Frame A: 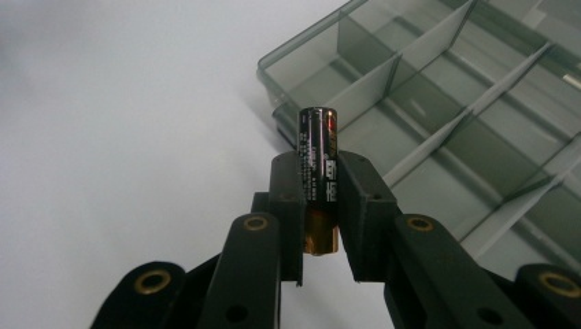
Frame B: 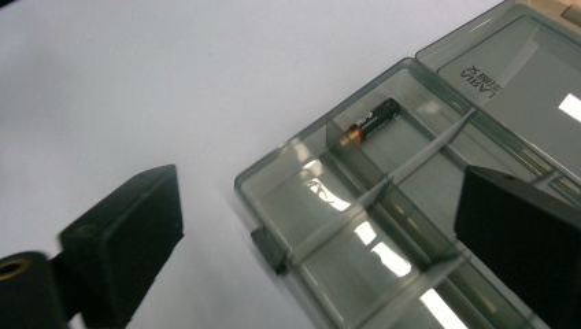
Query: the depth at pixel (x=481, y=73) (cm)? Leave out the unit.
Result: 19.8
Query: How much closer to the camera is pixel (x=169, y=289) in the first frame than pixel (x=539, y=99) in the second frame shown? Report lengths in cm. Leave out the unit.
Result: 14.5
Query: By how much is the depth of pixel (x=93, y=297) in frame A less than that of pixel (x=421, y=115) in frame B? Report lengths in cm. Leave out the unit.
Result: 3.3
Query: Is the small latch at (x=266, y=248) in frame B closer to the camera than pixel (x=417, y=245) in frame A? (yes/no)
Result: no
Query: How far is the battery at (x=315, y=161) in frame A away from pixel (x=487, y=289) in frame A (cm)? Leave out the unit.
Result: 6.0
